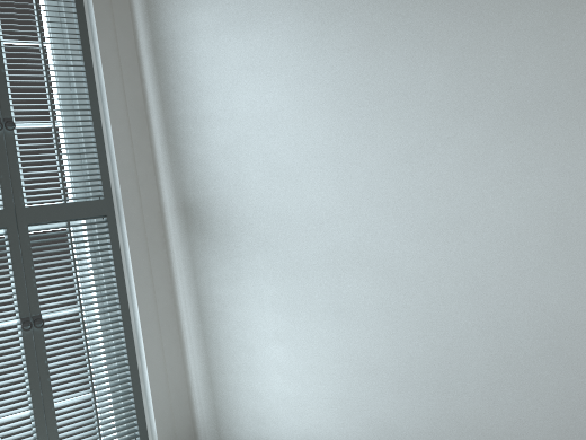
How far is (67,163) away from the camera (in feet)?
11.7

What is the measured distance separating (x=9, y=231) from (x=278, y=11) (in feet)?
3.82

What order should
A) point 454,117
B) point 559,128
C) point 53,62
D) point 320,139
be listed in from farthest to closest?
point 53,62 → point 320,139 → point 454,117 → point 559,128

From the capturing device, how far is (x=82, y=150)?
3.63 meters

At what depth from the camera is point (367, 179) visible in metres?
3.20

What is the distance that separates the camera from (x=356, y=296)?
10.7 feet

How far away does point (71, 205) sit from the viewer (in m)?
3.48

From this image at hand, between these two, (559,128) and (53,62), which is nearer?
(559,128)

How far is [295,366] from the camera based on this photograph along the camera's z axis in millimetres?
3460

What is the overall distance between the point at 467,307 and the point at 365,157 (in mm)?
568

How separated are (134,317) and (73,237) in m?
0.42

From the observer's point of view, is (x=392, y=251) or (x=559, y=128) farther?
(x=392, y=251)

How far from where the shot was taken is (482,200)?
295 centimetres

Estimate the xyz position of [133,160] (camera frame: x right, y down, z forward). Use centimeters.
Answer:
(-61, -22, 376)

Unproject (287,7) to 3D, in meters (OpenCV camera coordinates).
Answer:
(-0.02, -0.71, 3.34)

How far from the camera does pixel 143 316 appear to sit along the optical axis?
146 inches

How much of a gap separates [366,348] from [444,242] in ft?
1.53

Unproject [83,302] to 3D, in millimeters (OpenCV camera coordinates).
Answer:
(-738, 293, 3493)

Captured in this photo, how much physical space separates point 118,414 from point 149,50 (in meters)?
1.37

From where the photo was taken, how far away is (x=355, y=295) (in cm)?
327

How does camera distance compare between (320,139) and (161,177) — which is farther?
(161,177)

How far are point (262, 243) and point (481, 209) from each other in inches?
34.1

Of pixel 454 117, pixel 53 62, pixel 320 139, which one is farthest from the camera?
pixel 53 62
